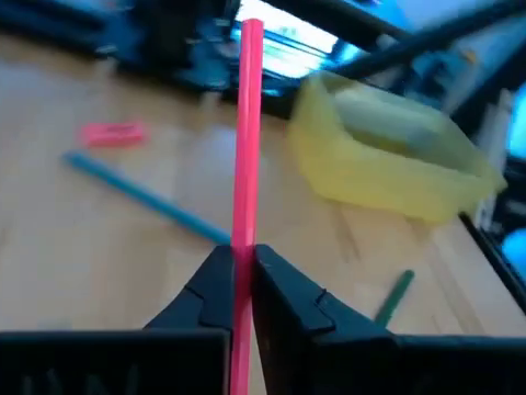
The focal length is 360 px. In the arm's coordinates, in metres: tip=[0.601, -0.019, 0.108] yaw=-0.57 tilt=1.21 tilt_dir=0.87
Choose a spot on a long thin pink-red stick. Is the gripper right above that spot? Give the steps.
Long thin pink-red stick: pixel (244, 165)
Where the gripper would land: (170, 387)
Error right in the image ≈ -0.007 m, after correcting for the viewing angle (in raw pixels, the point is right of the landing spot)
Error up in the image ≈ 0.023 m
Image right, in the arm's axes = (cos(yaw), sin(yaw)) = (cos(-0.57), sin(-0.57)) = (0.842, -0.540)
Image up, in the arm's axes = (-sin(yaw), cos(yaw)) = (0.540, 0.842)
Move = error right × image right + error up × image up = -0.007 × (0.842, -0.540) + 0.023 × (0.540, 0.842) = (0.007, 0.023) m
Goal = tip + move = (0.601, -0.019) + (0.007, 0.023) = (0.608, 0.004) m
Length of the move = √(0.007² + 0.023²) = 0.024 m
Lined up (within 0.02 m)? 0.024 ≥ 0.02, so no
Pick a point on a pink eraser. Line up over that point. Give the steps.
Pink eraser: pixel (113, 134)
Where the gripper would land: (170, 387)
Error right in the image ≈ -0.068 m
Error up in the image ≈ 0.175 m
Image right, in the arm's axes = (cos(yaw), sin(yaw)) = (cos(-0.57), sin(-0.57)) = (0.842, -0.540)
Image up, in the arm's axes = (-sin(yaw), cos(yaw)) = (0.540, 0.842)
Move = error right × image right + error up × image up = -0.068 × (0.842, -0.540) + 0.175 × (0.540, 0.842) = (0.037, 0.184) m
Goal = tip + move = (0.601, -0.019) + (0.037, 0.184) = (0.638, 0.165) m
Length of the move = √(0.037² + 0.184²) = 0.188 m
Lined up already (within 0.02 m)? 0.188 ≥ 0.02, so no
